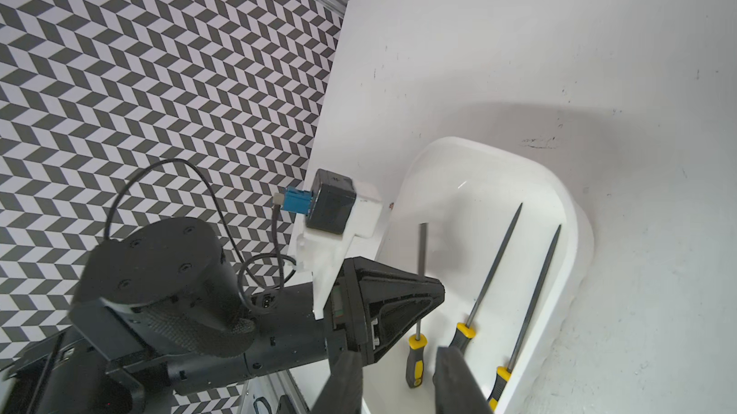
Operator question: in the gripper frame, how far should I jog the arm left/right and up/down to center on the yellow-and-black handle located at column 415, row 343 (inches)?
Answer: Right: 1.7 inches; down: 6.9 inches
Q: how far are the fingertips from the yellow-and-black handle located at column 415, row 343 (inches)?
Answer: About 8.9 inches
